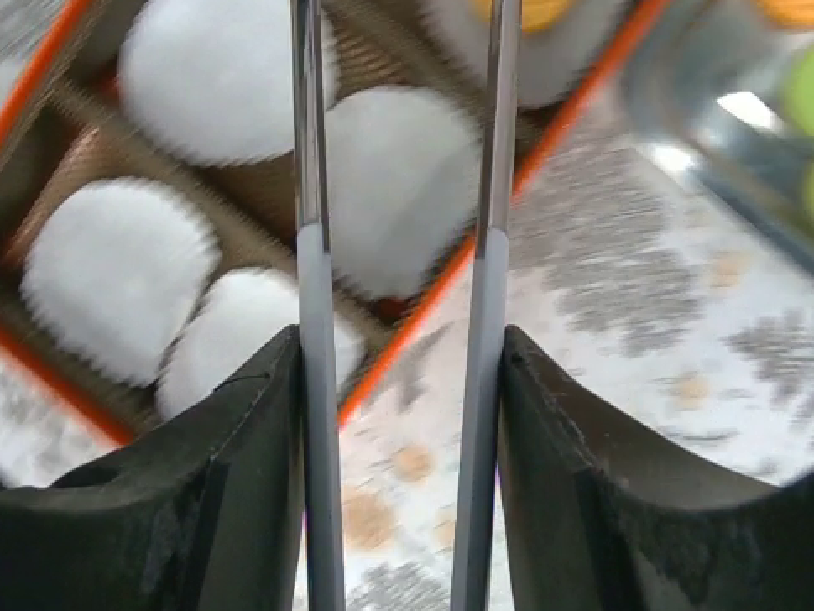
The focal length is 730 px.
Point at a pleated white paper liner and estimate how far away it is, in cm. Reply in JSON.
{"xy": [121, 261], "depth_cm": 36.2}
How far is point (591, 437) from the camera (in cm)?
8.4
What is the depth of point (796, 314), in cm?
32.8
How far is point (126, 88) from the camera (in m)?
0.35
